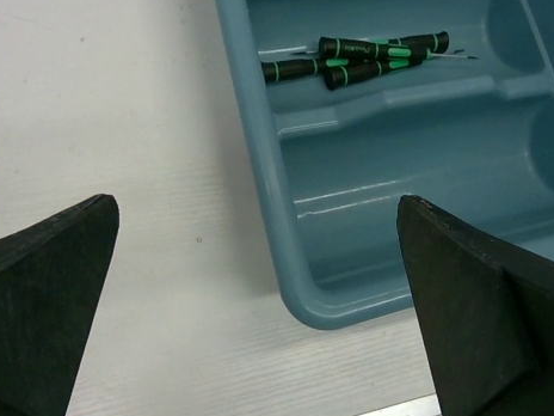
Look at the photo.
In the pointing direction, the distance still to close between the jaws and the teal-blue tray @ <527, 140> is 18.4cm.
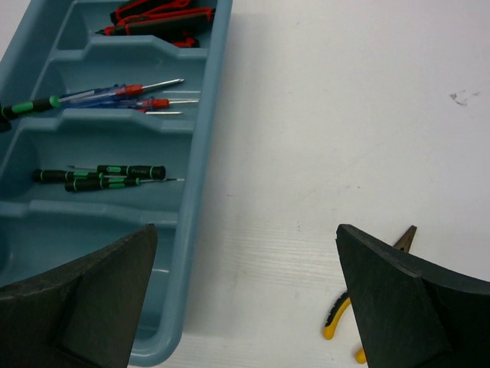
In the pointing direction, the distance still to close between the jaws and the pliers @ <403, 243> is 9.4cm.
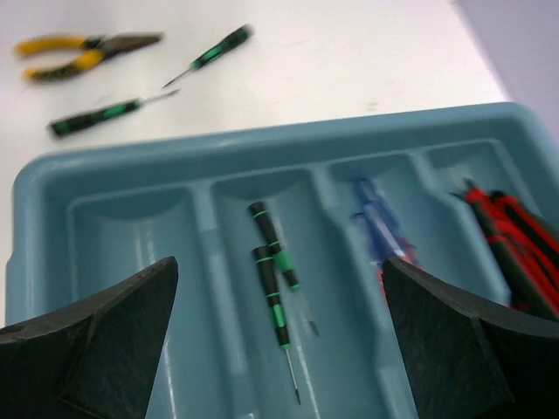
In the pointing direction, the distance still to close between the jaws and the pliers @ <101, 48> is 35.5cm.
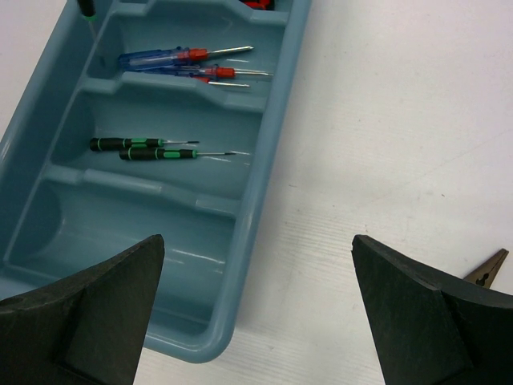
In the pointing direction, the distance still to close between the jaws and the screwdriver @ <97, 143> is 23.7cm.
